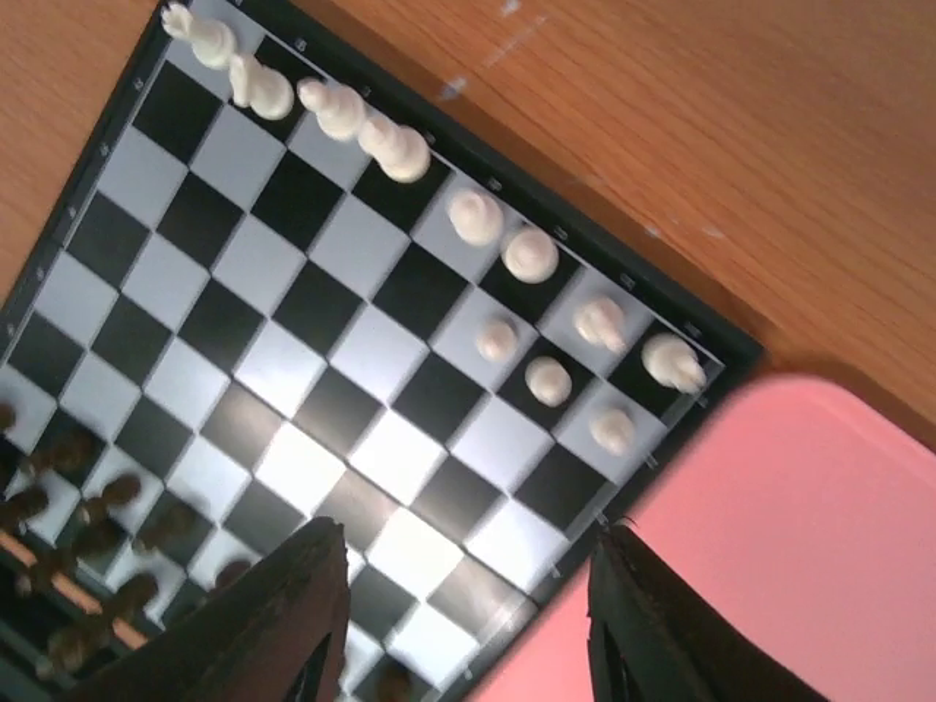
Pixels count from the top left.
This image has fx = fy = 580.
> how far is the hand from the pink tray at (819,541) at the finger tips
21.3 cm
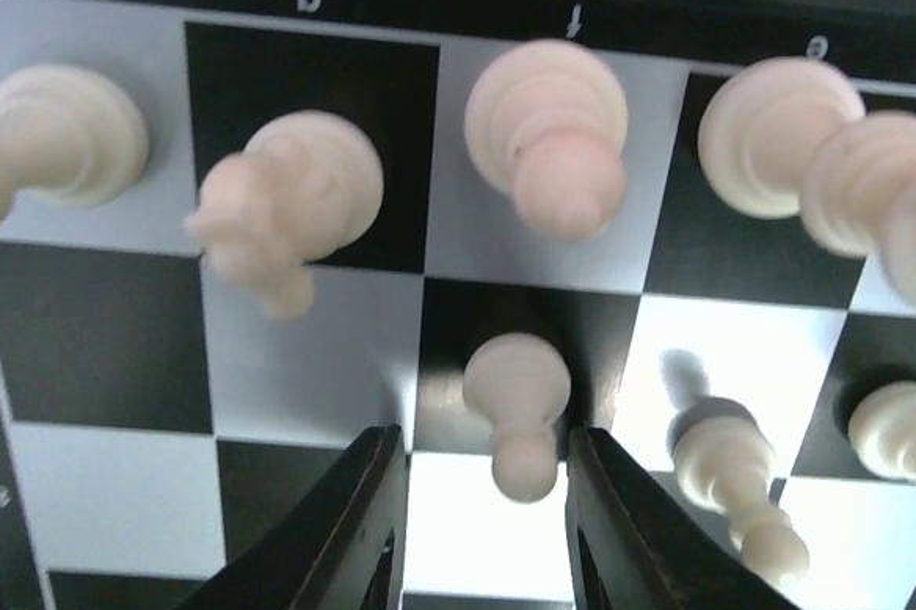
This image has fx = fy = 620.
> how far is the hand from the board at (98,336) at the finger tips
6.2 cm
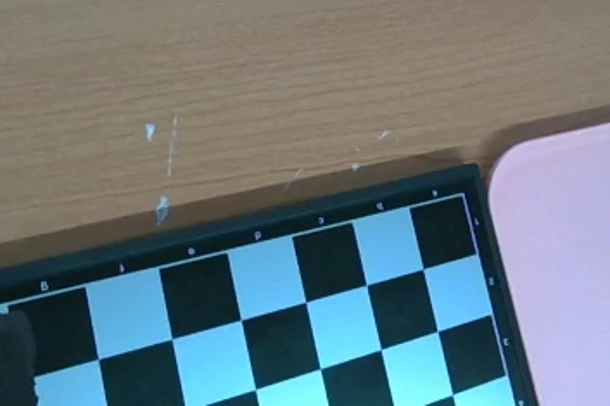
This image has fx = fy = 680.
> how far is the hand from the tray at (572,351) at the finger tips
32.2 cm
